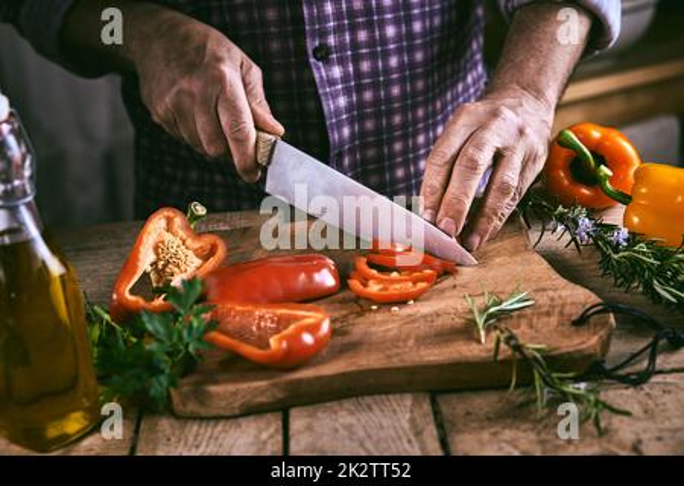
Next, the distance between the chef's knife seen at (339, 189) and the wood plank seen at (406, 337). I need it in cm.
Approx. 17.5 cm.
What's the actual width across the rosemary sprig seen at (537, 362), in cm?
Approx. 4.1 cm.
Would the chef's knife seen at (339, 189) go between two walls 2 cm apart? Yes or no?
No.
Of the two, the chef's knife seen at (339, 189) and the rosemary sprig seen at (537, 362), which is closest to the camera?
The rosemary sprig.
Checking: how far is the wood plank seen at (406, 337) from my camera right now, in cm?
Approx. 104.1 cm.
